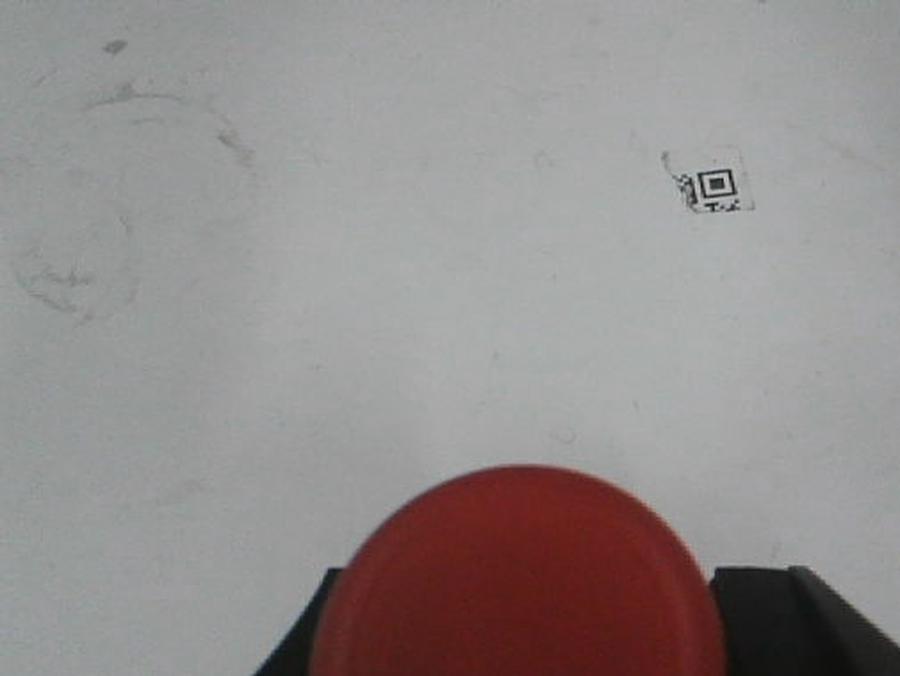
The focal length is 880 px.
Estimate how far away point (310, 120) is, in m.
0.20
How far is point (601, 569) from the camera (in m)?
0.09
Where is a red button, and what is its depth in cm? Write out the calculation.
Position in the image: (517, 673)
Edge pixels: (312, 660), (724, 660)
Apparent size = 724 − 312 = 412 px
Real size ≈ 3.9 cm
Distance = focal length × real size ÷ apparent size = 880 × 3.9 ÷ 412 = 8.3 cm
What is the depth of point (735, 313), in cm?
17.9
